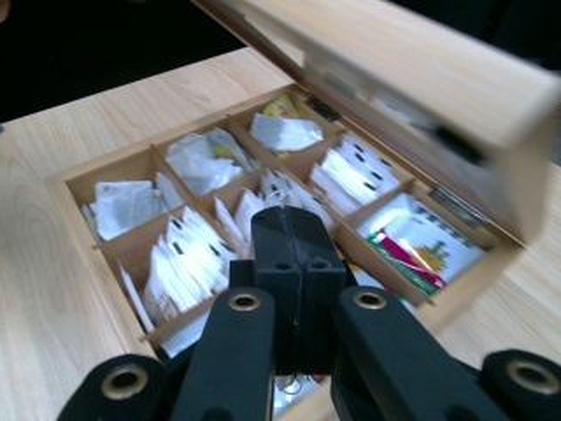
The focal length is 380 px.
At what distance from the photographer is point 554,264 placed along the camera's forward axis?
0.332 metres

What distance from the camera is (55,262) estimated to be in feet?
0.974

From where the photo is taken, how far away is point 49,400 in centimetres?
23.1

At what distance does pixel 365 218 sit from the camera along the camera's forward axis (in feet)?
0.861

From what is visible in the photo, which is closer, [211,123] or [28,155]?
[211,123]

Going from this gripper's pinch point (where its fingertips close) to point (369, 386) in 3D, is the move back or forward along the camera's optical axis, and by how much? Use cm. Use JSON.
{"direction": "back", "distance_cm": 5.1}

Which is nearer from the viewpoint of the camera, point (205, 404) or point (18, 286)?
point (205, 404)

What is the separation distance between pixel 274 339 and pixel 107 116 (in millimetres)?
433

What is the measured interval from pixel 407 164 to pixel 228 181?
132 millimetres

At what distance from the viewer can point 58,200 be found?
24.7cm

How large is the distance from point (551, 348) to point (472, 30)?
56.41 inches

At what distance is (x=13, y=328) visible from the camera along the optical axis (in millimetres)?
258

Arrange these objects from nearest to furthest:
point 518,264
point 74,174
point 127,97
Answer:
point 74,174 < point 518,264 < point 127,97

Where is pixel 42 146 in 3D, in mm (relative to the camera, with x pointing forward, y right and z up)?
(387, -255, 69)

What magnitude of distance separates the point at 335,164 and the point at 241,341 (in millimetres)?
248

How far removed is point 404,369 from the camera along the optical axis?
0.057 metres

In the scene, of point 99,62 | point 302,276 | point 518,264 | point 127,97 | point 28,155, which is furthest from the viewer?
point 99,62

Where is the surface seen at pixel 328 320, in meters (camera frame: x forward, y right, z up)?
(0.083, 0.010, -0.024)

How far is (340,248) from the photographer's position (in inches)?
9.94

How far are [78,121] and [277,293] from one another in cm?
42.2

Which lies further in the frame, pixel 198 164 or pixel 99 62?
pixel 99 62

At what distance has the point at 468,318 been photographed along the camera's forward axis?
0.293m

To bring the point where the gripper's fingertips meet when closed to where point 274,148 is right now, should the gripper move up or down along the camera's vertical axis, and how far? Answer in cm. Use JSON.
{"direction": "up", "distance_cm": 5.9}

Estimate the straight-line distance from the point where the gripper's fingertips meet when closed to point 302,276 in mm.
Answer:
30

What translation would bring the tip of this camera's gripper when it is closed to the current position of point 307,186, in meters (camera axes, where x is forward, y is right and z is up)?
(0.179, 0.020, 0.027)

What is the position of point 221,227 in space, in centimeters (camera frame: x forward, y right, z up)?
(25.3, -4.0, -1.1)

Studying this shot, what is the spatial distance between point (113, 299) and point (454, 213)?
0.728 ft
